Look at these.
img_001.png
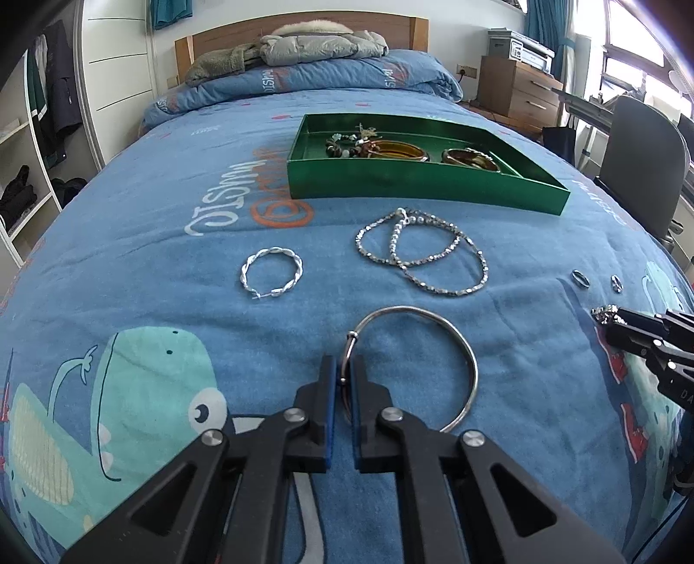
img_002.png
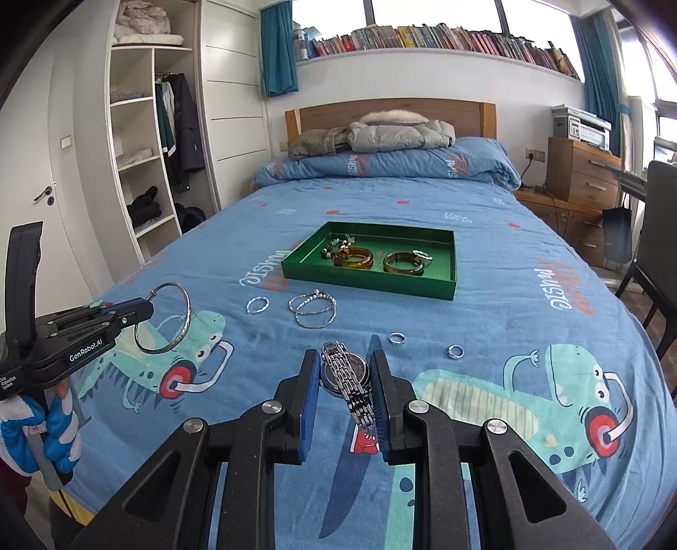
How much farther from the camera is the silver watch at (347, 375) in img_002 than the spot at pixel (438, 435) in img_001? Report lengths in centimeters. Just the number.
3.7

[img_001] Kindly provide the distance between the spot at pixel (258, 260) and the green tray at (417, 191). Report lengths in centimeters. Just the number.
14.2

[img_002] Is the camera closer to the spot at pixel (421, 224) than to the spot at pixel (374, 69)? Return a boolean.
true

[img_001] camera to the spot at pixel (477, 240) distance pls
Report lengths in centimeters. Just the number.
17.8

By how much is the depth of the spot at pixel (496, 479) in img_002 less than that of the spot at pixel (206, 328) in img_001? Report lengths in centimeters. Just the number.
9.5

